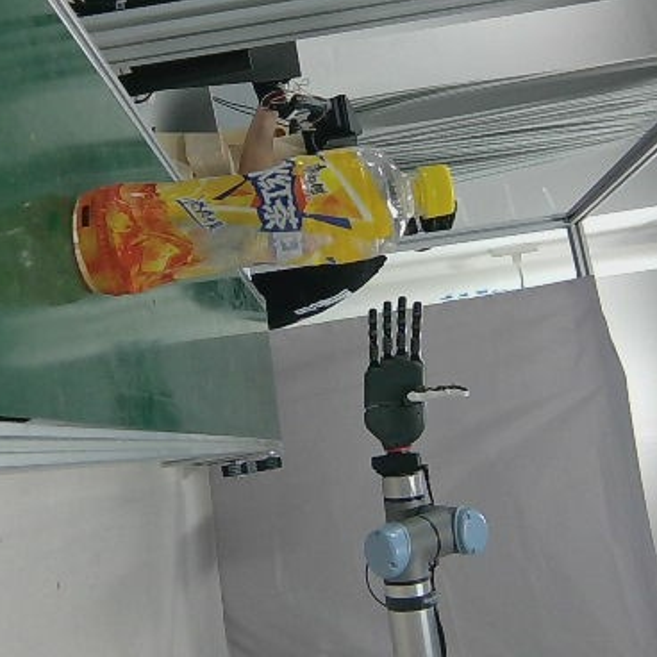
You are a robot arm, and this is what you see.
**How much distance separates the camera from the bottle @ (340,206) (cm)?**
46.0 cm, roughly.

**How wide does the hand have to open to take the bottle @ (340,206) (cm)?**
Maybe 5.5 cm.

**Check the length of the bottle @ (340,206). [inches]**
Looks like 8.7 in.

